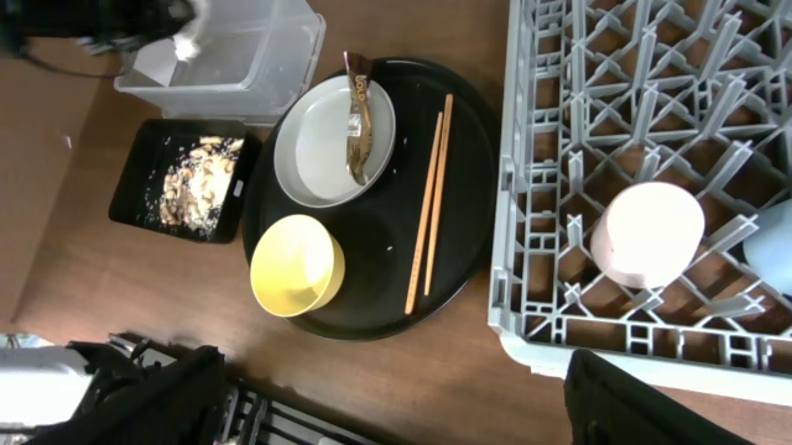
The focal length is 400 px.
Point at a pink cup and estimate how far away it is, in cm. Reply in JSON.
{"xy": [647, 233], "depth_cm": 27.2}
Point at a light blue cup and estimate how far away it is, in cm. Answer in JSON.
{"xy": [774, 247], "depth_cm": 27.8}
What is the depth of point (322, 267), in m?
0.506
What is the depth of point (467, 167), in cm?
45.7
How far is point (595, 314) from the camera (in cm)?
36.1
